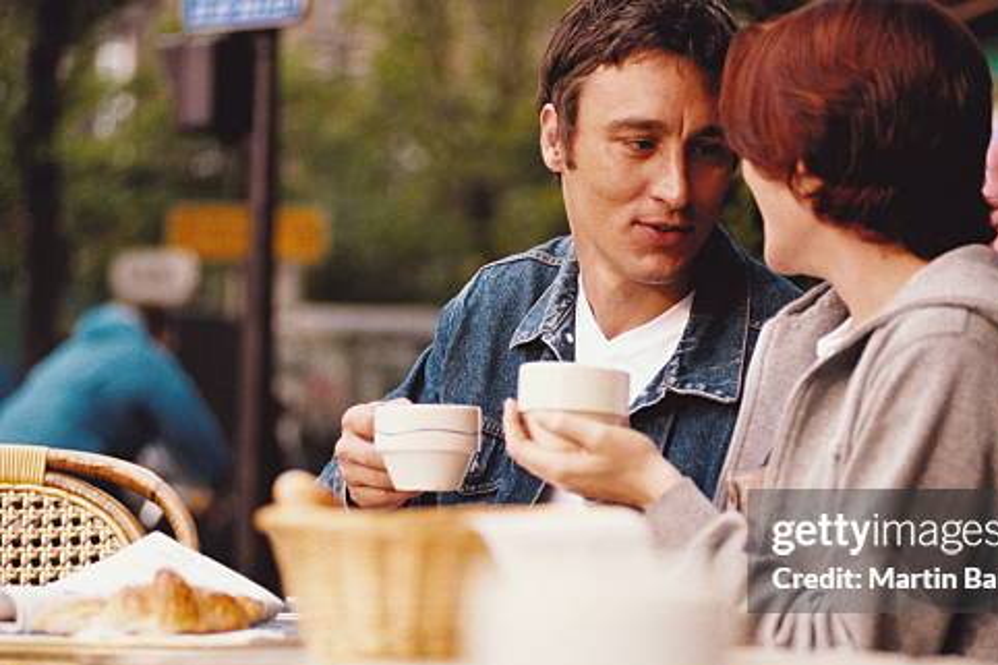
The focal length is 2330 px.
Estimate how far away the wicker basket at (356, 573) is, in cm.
195.3
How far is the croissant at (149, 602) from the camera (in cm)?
266.4
